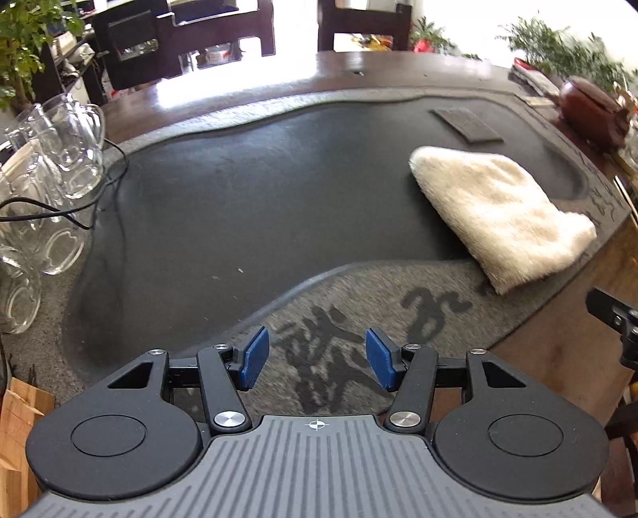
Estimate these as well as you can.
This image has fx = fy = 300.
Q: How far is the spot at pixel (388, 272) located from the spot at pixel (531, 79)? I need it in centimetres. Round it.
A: 89 cm.
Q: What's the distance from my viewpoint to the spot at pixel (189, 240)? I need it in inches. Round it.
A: 9 in.
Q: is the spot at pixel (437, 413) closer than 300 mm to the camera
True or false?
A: True.
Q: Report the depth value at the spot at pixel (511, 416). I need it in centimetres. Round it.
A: 5 cm.
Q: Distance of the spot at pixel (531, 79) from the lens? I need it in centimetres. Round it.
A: 59 cm.
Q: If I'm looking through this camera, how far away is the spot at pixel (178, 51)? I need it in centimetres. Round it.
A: 71 cm.
